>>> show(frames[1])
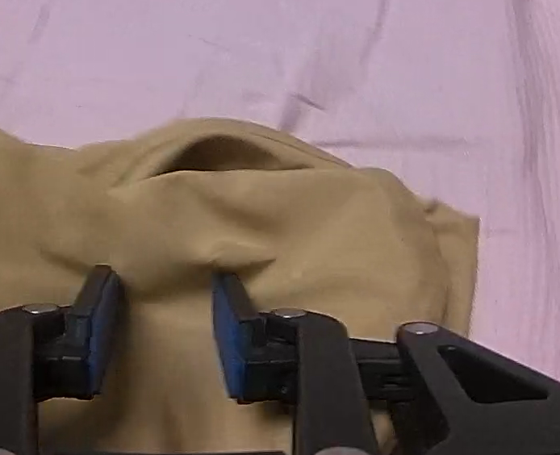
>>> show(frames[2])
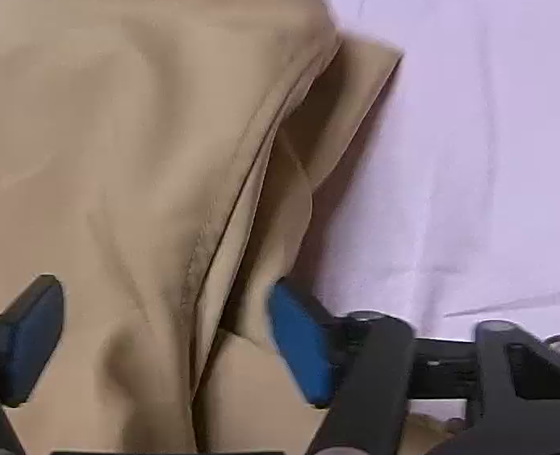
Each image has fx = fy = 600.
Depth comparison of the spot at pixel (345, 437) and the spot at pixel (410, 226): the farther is the spot at pixel (410, 226).
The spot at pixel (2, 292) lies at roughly 20.4 centimetres from the camera.
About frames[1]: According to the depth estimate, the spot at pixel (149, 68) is 23.5 centimetres from the camera.
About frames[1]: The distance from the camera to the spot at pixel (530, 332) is 17.1 centimetres.
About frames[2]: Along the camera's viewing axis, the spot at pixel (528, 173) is 24.0 centimetres out.
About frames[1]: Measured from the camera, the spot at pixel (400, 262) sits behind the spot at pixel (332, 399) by 6.6 centimetres.
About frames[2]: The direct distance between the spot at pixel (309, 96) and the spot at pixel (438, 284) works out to 9.6 centimetres.
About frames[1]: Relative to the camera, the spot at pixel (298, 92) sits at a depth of 22.4 centimetres.
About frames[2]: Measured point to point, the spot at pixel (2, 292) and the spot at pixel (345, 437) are 17.5 centimetres apart.
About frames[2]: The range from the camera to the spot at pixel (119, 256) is 18.3 centimetres.
